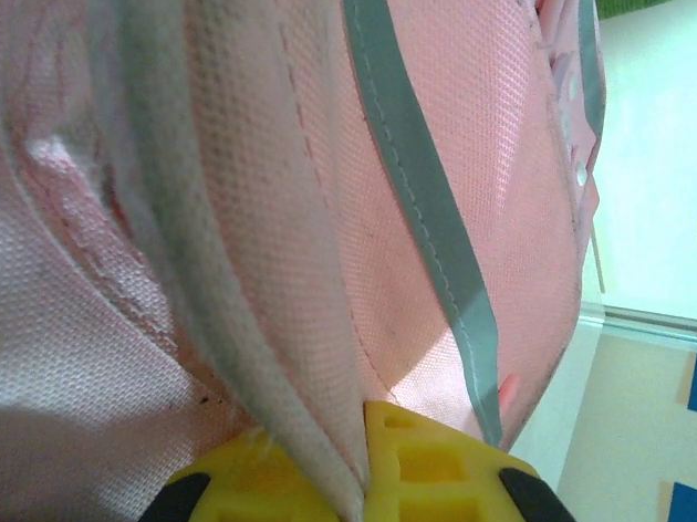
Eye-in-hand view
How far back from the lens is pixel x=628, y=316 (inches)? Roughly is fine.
About 29 inches.
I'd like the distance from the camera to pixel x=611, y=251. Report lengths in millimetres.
About 649 millimetres.
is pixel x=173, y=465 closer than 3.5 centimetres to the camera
No.
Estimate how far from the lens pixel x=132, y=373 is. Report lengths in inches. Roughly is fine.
About 3 inches.
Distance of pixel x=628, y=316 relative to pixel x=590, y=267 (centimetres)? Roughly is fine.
About 19 centimetres.
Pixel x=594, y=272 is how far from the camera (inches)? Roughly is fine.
About 26 inches.
